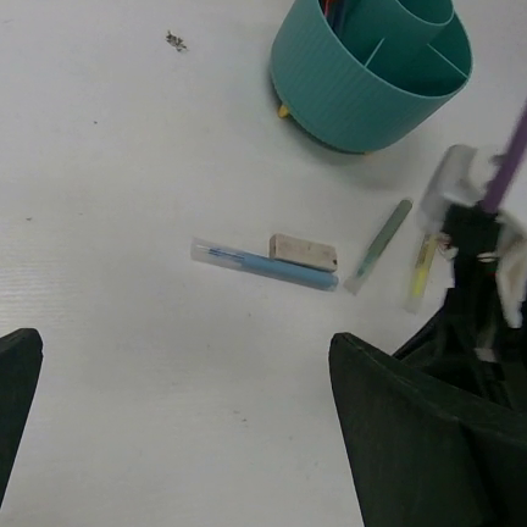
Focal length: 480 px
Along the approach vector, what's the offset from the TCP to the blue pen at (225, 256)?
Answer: Approximately 15 cm
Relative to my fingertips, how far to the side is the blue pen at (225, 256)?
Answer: 2 cm right
